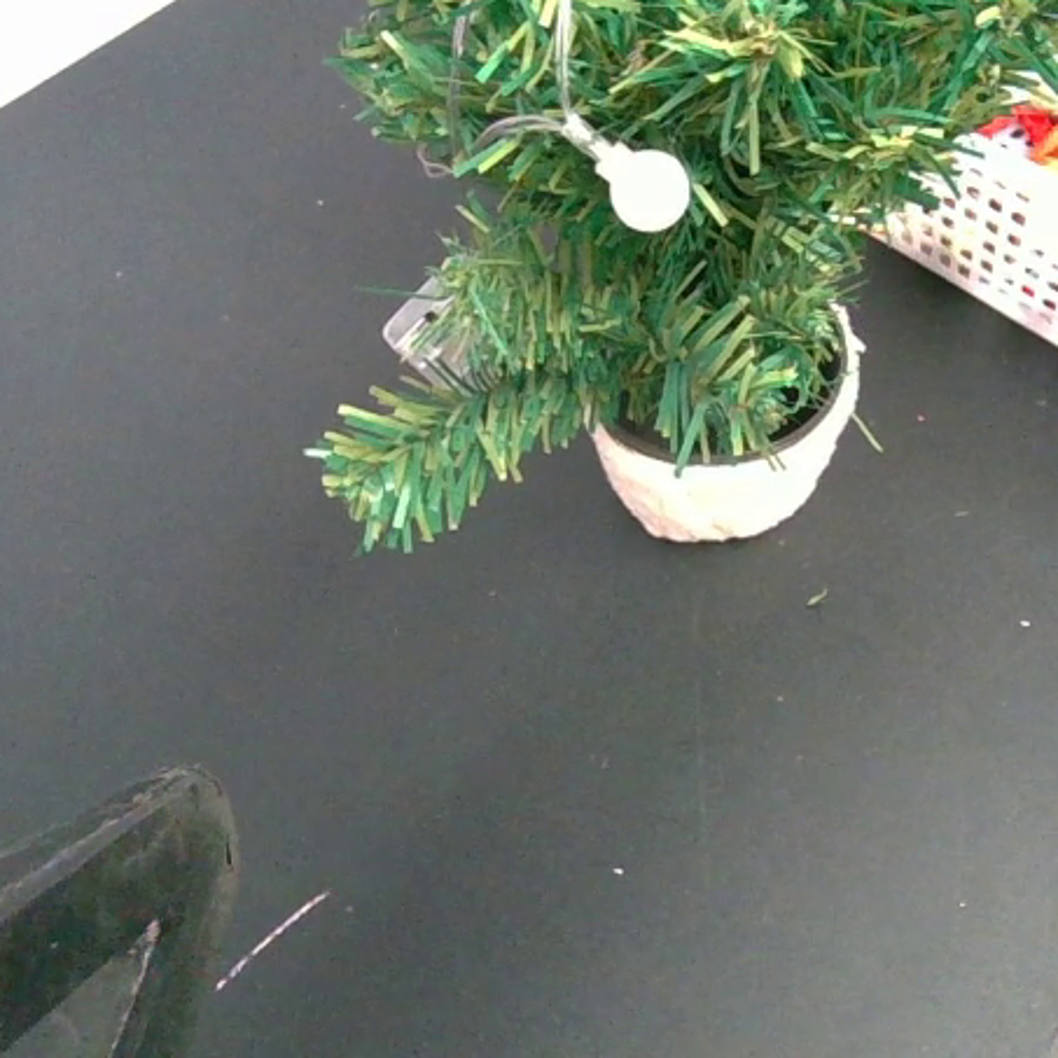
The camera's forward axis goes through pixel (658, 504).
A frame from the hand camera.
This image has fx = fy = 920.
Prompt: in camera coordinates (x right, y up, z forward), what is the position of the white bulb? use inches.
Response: (-0.1, 2.5, 7.0)

